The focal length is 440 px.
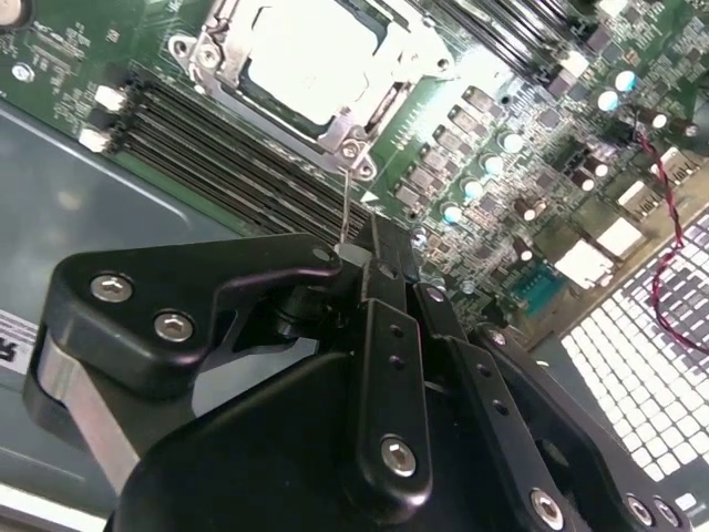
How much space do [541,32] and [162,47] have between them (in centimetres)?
15.8

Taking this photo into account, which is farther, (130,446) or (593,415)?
(593,415)

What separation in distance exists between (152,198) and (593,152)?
0.209m

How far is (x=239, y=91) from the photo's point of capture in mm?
188

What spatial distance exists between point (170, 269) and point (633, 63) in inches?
8.06

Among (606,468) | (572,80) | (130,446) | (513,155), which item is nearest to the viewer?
(130,446)

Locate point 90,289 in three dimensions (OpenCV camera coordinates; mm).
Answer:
(-41, 4, 69)

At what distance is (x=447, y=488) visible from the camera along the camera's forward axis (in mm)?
69

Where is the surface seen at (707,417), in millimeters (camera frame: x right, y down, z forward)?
(116, 50, 142)

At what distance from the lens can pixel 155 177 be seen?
0.689 ft

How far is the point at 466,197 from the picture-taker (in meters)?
0.216

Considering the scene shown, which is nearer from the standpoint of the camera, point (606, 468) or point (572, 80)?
point (606, 468)

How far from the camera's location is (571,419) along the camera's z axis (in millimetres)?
96

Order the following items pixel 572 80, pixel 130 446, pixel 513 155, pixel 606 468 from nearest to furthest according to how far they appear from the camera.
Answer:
1. pixel 130 446
2. pixel 606 468
3. pixel 572 80
4. pixel 513 155

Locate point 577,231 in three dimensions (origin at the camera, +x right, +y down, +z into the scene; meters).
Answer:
(0.105, -0.015, 0.204)

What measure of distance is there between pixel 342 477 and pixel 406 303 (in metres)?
0.066

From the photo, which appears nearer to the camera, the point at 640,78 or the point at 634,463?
the point at 634,463

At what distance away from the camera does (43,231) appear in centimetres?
21.8

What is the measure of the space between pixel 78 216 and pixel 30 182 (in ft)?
0.082

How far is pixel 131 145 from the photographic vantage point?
200 millimetres

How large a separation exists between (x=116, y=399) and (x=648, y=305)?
0.639 feet

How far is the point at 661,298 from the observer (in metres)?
0.175

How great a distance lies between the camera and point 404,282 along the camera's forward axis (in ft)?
0.413
